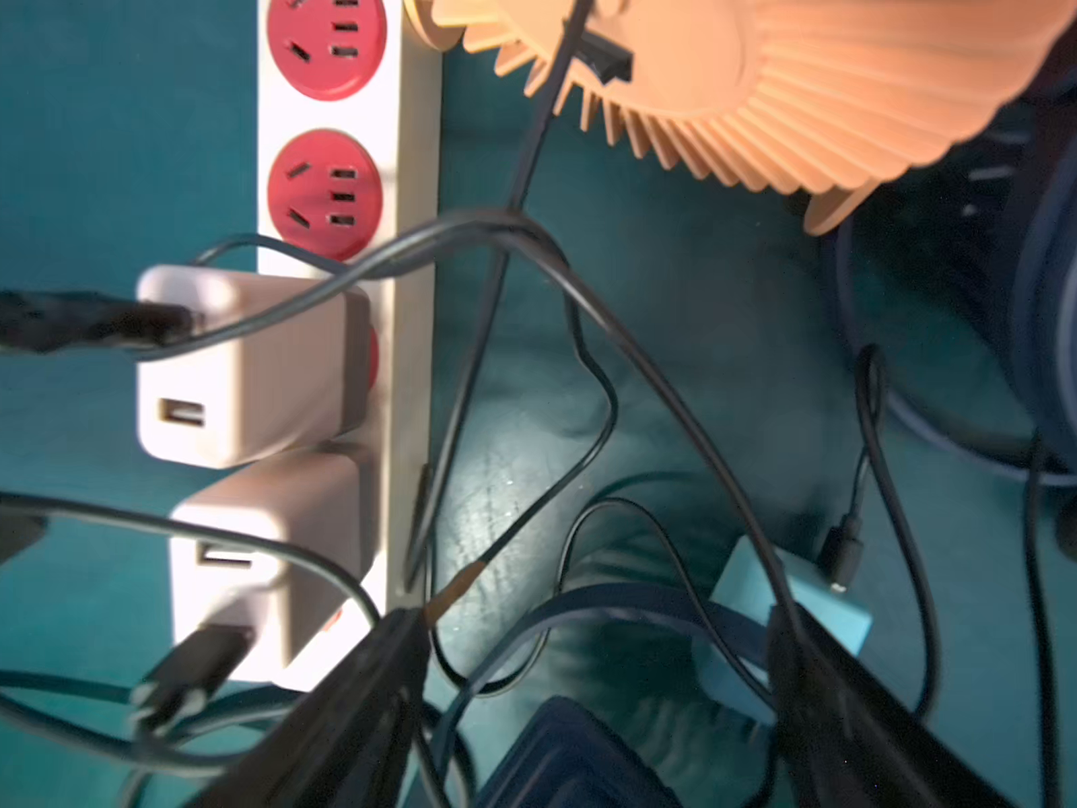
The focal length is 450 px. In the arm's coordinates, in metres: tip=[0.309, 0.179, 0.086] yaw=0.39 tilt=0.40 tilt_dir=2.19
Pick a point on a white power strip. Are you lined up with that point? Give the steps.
White power strip: at (388, 116)
Going straight down, the gripper lands at: (613, 521)
Offset right in the picture ≈ -0.069 m
Offset up in the picture ≈ 0.125 m
Picture right, in the arm's axes = (cos(yaw), sin(yaw)) = (cos(0.39), sin(0.39)) = (0.925, 0.380)
Picture up, in the arm's axes = (-sin(yaw), cos(yaw)) = (-0.380, 0.925)
Move = offset right × picture right + offset up × picture up = -0.069 × (0.925, 0.380) + 0.125 × (-0.380, 0.925) = (-0.111, 0.089) m
New position = tip + move = (0.309, 0.179) + (-0.111, 0.089) = (0.198, 0.268) m
Length of the move = √((-0.111)² + 0.089²) = 0.142 m
Lined up (within 0.02 m)? 0.142 ≥ 0.02, so no
